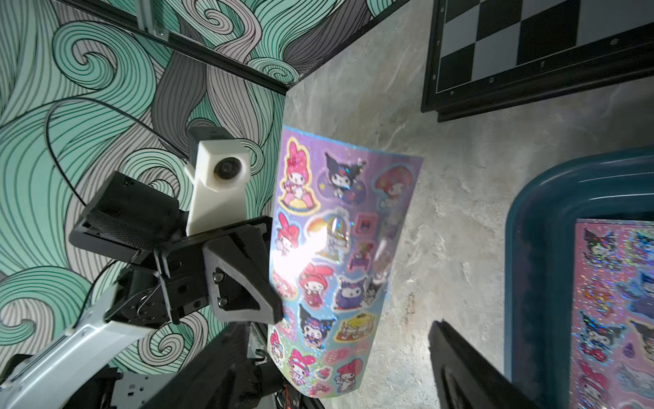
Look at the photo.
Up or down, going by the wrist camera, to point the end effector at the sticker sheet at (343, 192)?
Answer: up
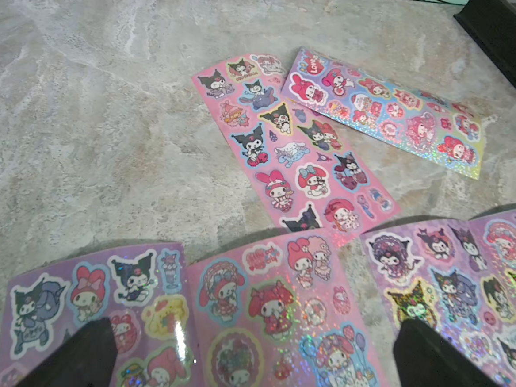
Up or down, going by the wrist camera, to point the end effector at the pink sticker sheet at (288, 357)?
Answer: down
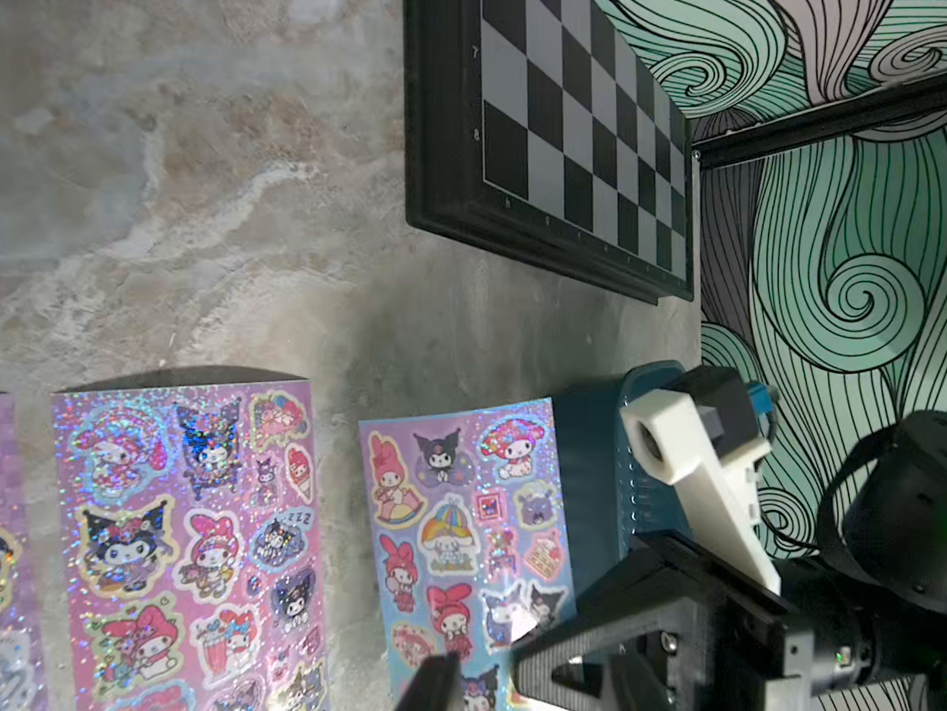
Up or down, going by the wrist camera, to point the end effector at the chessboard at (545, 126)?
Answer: up
